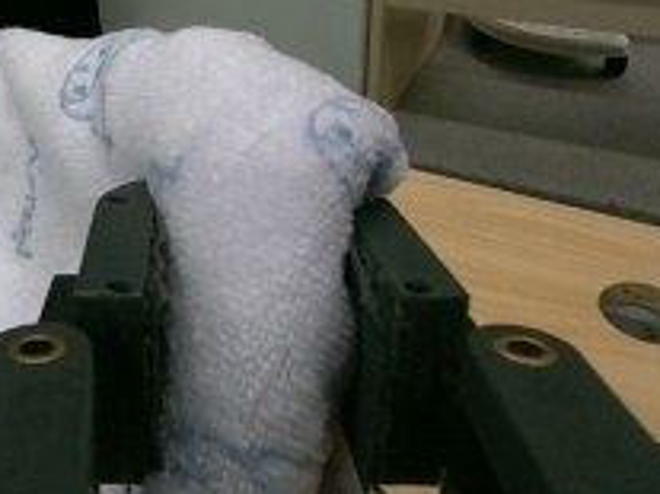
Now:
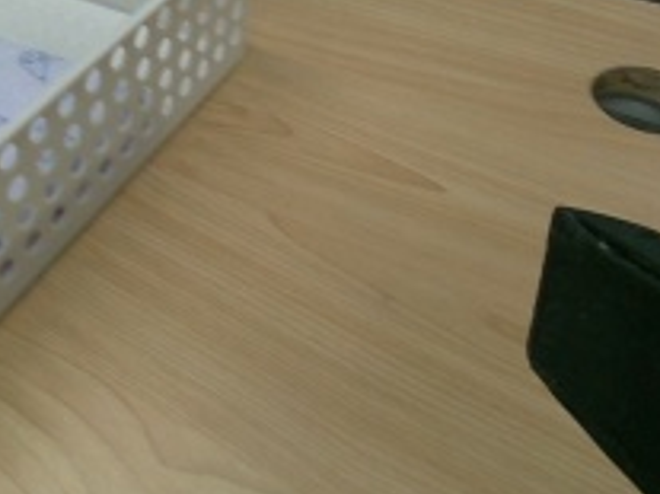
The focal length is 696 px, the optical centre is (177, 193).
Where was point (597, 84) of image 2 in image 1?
[603, 298]
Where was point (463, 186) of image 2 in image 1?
hidden
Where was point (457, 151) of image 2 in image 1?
hidden
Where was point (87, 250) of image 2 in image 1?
hidden
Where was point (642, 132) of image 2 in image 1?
[645, 342]
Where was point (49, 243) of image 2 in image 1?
hidden
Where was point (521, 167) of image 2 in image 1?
hidden
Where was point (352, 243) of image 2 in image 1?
hidden
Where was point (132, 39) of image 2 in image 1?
hidden
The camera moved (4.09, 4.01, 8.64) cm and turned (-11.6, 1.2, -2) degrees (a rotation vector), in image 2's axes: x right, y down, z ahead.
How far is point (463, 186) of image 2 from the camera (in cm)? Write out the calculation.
In image 1: hidden, so can't triangulate
Depth ≈ 29.3 cm
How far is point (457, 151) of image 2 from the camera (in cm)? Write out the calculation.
In image 1: hidden, so can't triangulate
Depth ≈ 30.8 cm
